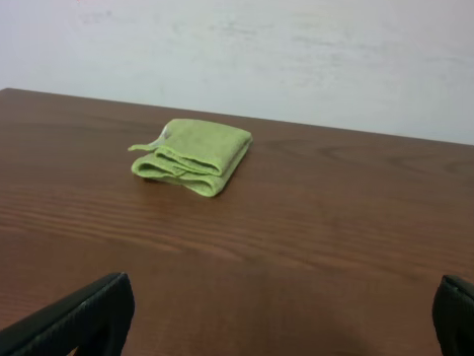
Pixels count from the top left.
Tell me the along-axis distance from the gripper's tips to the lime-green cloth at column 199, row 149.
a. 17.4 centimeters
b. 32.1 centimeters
b
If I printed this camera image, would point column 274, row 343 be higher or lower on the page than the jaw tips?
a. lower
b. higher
a
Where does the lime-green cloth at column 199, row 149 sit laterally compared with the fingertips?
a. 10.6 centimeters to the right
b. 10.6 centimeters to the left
b
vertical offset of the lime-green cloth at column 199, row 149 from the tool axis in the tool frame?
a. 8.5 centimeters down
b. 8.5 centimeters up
a
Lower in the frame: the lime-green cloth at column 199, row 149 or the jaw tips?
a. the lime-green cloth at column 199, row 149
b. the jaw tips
b
